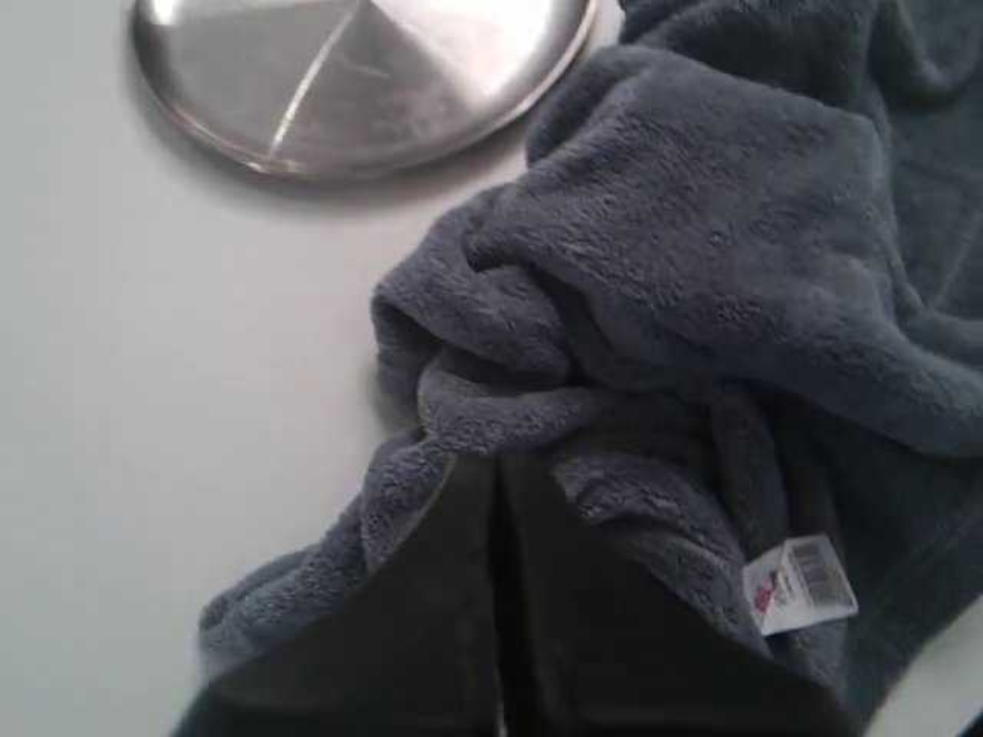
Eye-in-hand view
lateral correction for the plate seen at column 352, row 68 (inches):
left by 3
gripper approach distance the plate (inches):
13
the white label tag L/R of the jaws:
right
the white label tag vertical displacement from gripper boresight, wrist camera (inches):
down by 5
the towel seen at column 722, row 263 left-right relation to gripper:
right
TCP to the white label tag along tool axis (inches):
5
